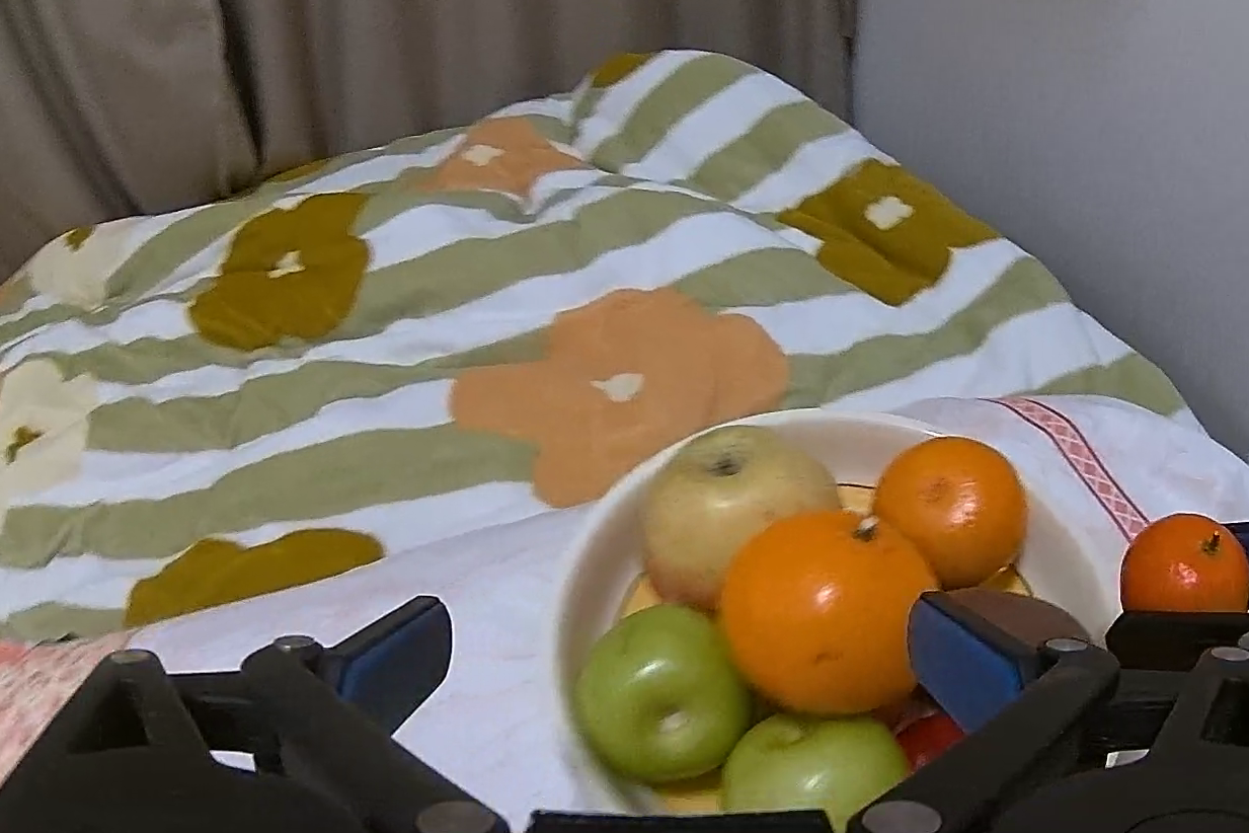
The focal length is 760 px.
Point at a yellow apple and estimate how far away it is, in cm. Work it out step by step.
Position in the image: (732, 510)
Edge pixels: (644, 570), (799, 448)
Span in pixels = sqrt((799 - 644)^2 + (570 - 448)^2) = 197 px
Physical span: about 6.5 cm
Depth = focal length * physical span / span in pixels = 760 * 6.5 / 197 = 25.1 cm
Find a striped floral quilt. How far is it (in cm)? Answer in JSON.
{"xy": [489, 297], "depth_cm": 72.2}
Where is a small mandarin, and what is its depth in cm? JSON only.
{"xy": [1185, 560], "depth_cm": 15.7}
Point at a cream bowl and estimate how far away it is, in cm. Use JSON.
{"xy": [591, 540], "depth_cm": 26.5}
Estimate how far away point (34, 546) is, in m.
0.541
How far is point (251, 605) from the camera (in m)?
0.298
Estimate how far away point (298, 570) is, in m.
0.519
